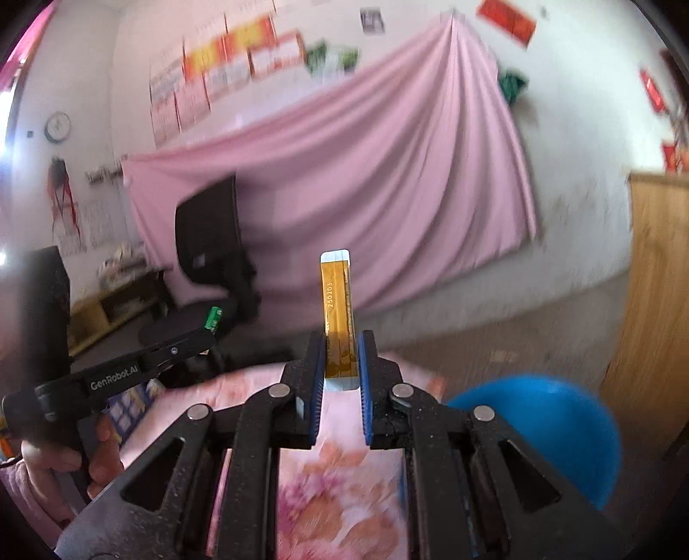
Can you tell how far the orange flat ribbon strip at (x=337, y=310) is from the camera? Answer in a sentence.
Seen from the camera, the orange flat ribbon strip at (x=337, y=310) lies at a depth of 5.1 inches.
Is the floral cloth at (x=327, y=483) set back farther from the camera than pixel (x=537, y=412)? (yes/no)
no
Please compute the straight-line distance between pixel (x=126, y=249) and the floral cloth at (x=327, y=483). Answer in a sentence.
In the real scene, pixel (x=126, y=249) and the floral cloth at (x=327, y=483) are separated by 58.3 inches, point to point.
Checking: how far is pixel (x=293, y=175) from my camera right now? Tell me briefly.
Pixel (x=293, y=175) lies at roughly 40.4 inches from the camera.
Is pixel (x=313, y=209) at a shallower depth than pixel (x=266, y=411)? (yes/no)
no
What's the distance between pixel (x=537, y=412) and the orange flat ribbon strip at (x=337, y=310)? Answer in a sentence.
From pixel (x=537, y=412) to the orange flat ribbon strip at (x=337, y=310) it is 14.1 inches.
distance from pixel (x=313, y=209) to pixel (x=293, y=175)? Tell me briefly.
The estimated distance from pixel (x=293, y=175) to pixel (x=313, y=209) is 6.8 inches.
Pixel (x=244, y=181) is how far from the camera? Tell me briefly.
The z-distance from the camera to pixel (x=244, y=181) is 40.8 inches.
